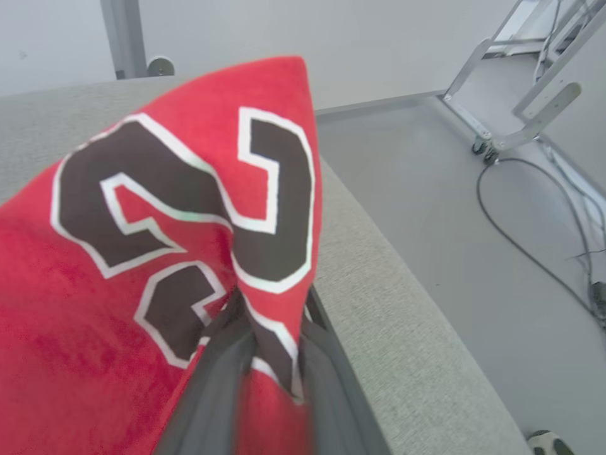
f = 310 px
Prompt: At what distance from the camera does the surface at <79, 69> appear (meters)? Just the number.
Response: 0.374

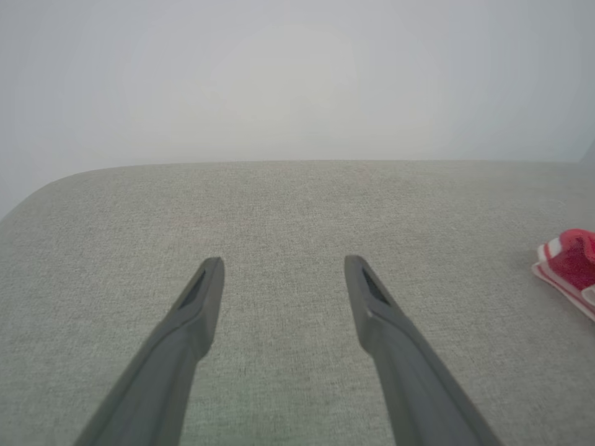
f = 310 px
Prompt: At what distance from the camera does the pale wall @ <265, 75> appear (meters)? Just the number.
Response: 0.479

